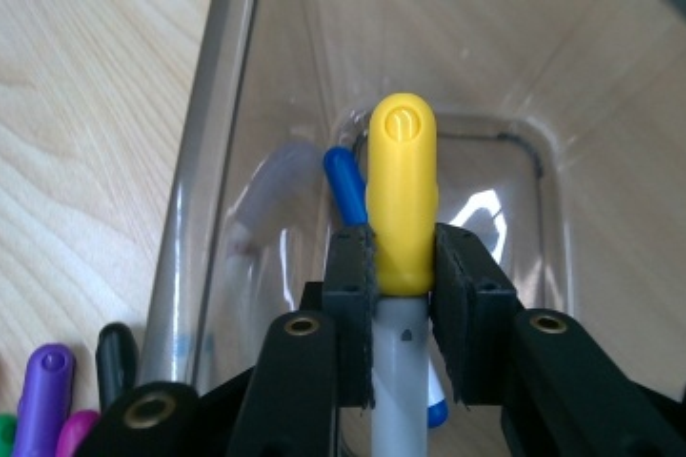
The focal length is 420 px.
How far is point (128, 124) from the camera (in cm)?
22.2
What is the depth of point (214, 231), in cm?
8.0
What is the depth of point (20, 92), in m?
0.224
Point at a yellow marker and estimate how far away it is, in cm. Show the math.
Position in the image: (403, 185)
Edge pixels: (402, 94), (402, 296)
Size in the image = 296 − 94 = 202 px
Physical size ≈ 4.9 cm
Distance = focal length × physical size / size in the image = 420 × 4.9 / 202 = 10.2 cm
